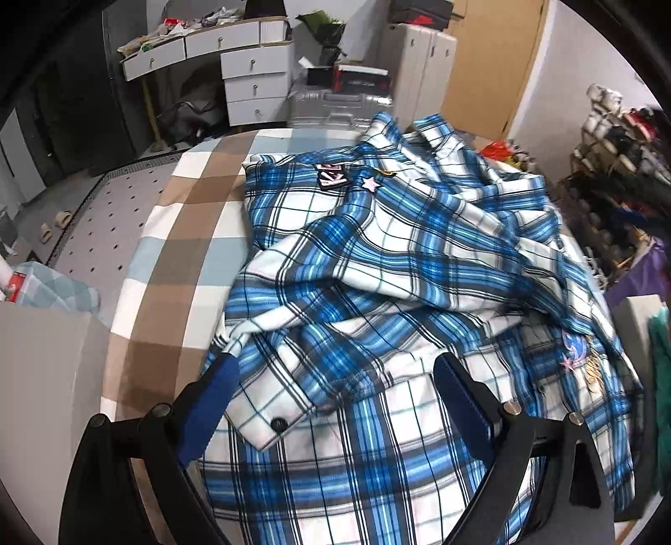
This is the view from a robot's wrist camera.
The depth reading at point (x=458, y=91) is 130.9 centimetres.
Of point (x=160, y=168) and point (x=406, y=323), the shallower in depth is point (x=406, y=323).
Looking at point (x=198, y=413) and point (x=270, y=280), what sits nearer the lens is point (x=198, y=413).
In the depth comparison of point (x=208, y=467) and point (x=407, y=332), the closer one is point (x=208, y=467).
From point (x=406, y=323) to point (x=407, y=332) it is 0.7 centimetres.
